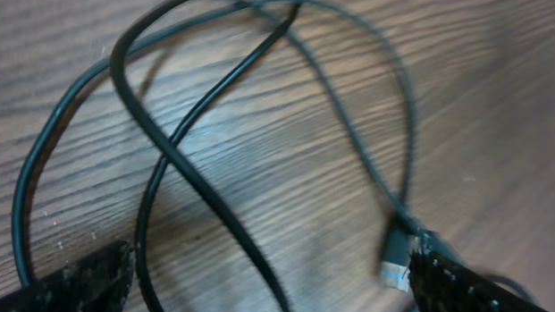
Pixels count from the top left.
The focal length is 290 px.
what depth is point <428, 184> at
I need it in m. Reply in plain English.
I'd estimate 0.192 meters.
Please report the distance between the lens and the small plug near <396, 263>. I need it in m. Reply in plain English.
About 0.168 meters.
Find the depth of point <56, 292>. I need it in m. Reply in plain English.
About 0.063 meters.
More than 0.37 meters between the camera and point <344, 303>? (yes/no)
no
From the camera, how far is point <458, 21> in m? Reply in plain English.
It's about 0.222 meters away.
Please verify whether the lens is less than 0.08 meters from point <289, 12>. (yes/no)
no
Tell me how far into the scene point <292, 56> sits, measured from the camera. I need it in m. Reply in plain English.
Around 0.173 meters.
Tell me the distance from the camera to point <253, 120>. I need it in m. Reply in plain English.
Roughly 0.161 meters from the viewpoint.
